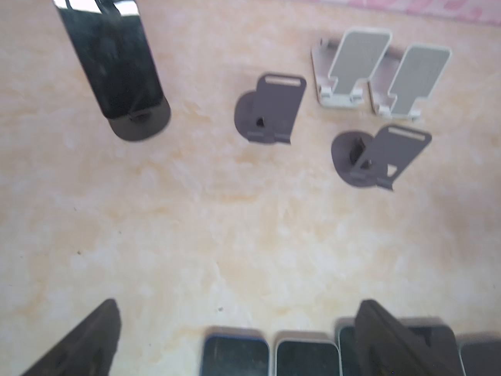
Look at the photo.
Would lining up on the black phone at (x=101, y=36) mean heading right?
No

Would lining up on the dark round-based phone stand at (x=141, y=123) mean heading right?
No

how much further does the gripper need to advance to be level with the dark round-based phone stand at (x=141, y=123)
Around 28.3 centimeters

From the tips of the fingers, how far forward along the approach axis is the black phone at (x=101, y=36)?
Around 22.7 centimeters

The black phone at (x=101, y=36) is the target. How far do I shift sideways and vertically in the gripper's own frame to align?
Left by 13.2 centimeters, then up by 8.0 centimeters

